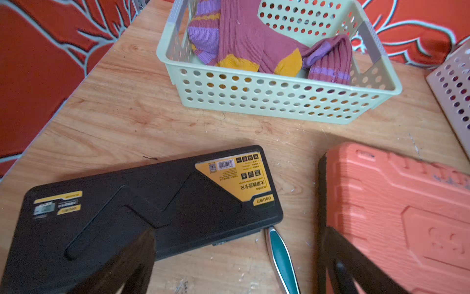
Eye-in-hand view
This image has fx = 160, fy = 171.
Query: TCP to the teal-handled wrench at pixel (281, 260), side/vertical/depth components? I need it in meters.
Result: right by 0.045 metres / down by 0.091 metres / forward by 0.038 metres
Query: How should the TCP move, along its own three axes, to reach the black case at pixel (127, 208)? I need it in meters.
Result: left by 0.110 metres / down by 0.041 metres / forward by 0.056 metres
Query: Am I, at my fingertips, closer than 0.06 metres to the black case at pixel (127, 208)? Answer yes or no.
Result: no
